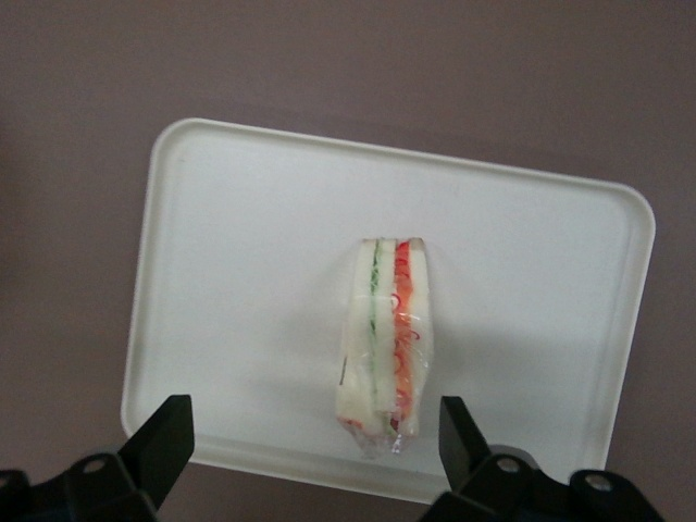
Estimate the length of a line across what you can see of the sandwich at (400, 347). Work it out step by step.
Physical size ≈ 5.8 cm
Edge pixels: (342, 340), (433, 351)
Size in pixels = √((433 - 342)² + (351 - 340)²) = 92 px
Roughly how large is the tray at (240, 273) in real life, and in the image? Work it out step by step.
Physical size ≈ 38.2 cm
Edge pixels: (136, 283), (626, 360)
Size in pixels = √((626 - 136)² + (360 - 283)²) = 496 px
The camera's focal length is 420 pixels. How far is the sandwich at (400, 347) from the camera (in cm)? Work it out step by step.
Depth = focal length · physical size / size in pixels = 420 · 5.8 / 92 = 26.5 cm
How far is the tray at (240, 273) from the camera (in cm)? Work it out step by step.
Depth = focal length · physical size / size in pixels = 420 · 38.2 / 496 = 32.3 cm
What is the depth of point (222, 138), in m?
0.320
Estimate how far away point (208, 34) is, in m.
0.318
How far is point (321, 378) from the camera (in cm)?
33.0
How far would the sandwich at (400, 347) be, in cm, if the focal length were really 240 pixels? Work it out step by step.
Depth = focal length · physical size / size in pixels = 240 · 5.8 / 92 = 15.1 cm
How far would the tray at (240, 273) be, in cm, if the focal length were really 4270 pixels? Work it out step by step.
Depth = focal length · physical size / size in pixels = 4270 · 38.2 / 496 = 328.9 cm
